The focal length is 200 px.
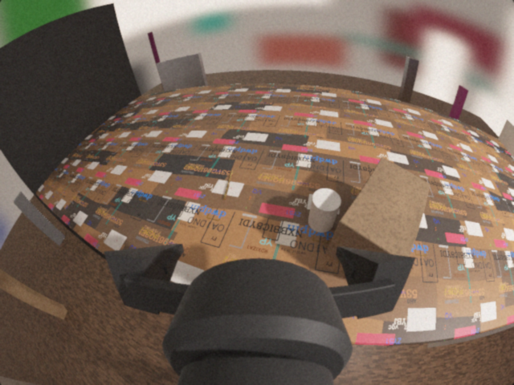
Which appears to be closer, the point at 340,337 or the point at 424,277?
the point at 340,337

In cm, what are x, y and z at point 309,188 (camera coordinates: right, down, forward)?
(8.2, -0.6, 30.3)

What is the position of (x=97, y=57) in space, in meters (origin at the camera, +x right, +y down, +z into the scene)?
(-0.719, -0.603, 0.537)

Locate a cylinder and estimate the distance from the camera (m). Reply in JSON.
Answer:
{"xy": [323, 209], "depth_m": 0.216}

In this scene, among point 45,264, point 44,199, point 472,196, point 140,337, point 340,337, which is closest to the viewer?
point 340,337

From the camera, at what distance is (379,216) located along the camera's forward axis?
17.2 centimetres

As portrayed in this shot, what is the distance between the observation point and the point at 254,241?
0.827 ft

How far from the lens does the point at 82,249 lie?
1238 mm

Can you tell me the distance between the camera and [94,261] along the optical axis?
116.7 centimetres

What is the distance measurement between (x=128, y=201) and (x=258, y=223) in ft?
0.84

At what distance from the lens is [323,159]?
0.35 metres

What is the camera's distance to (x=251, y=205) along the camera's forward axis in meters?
0.29

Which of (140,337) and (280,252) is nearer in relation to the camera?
(280,252)

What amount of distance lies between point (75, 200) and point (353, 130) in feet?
2.29

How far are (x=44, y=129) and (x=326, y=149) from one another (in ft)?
3.16

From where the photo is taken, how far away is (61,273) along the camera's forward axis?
1064 mm

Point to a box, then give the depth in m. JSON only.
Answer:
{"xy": [383, 213], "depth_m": 0.173}

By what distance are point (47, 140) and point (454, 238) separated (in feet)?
3.90

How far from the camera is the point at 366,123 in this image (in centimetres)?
43.0
